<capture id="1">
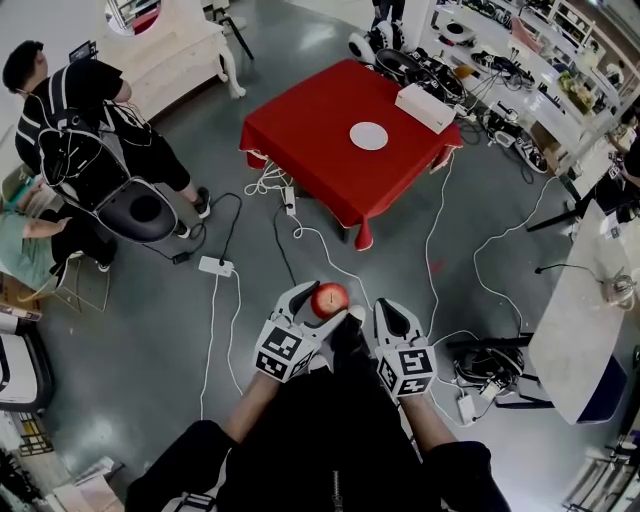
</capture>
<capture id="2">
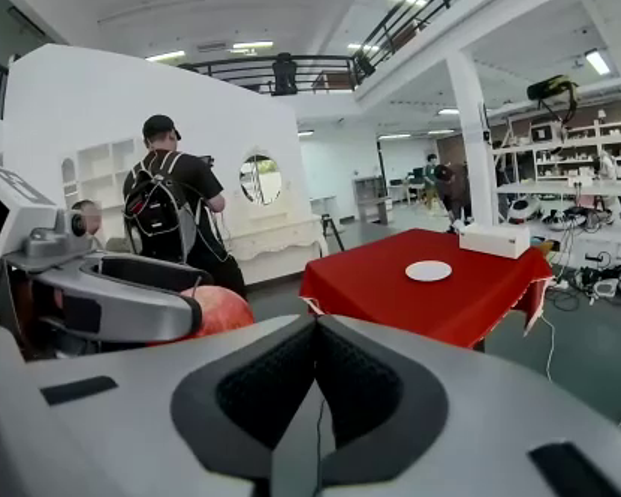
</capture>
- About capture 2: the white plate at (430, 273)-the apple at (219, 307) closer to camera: the apple
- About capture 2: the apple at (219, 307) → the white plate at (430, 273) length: 0.7 metres
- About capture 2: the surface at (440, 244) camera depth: 0.9 metres
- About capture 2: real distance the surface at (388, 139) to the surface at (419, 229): 5.7 metres
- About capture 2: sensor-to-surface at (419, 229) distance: 1.2 metres
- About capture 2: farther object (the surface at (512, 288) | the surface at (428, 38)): the surface at (428, 38)
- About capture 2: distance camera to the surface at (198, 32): 4.2 metres
